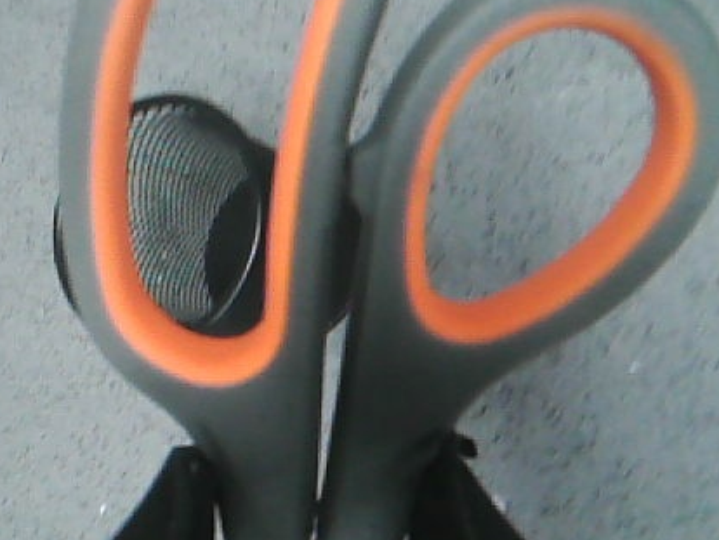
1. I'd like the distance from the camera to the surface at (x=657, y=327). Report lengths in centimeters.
32 cm
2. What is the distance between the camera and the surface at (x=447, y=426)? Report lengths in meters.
0.12 m
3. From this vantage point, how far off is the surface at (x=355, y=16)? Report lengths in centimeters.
10 cm
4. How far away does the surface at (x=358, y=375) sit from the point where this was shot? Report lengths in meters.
0.11 m
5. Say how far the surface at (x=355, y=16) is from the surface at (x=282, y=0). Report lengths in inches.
12 in
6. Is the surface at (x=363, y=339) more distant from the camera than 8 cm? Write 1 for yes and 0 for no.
1
